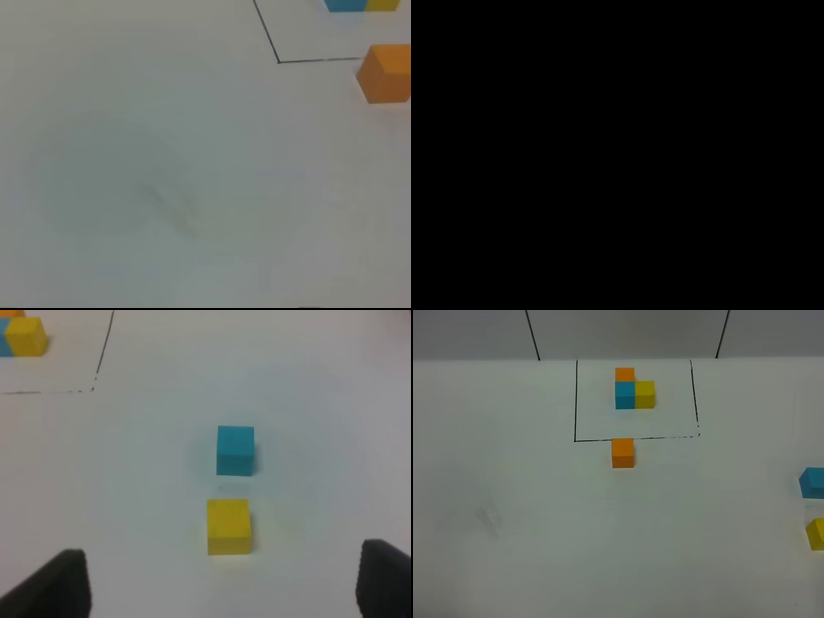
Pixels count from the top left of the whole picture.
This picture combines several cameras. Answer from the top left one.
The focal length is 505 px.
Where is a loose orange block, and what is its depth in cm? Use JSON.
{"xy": [385, 73], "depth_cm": 47.5}
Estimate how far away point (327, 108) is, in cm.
49.4
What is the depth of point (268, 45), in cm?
54.3
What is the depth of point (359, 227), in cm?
41.5
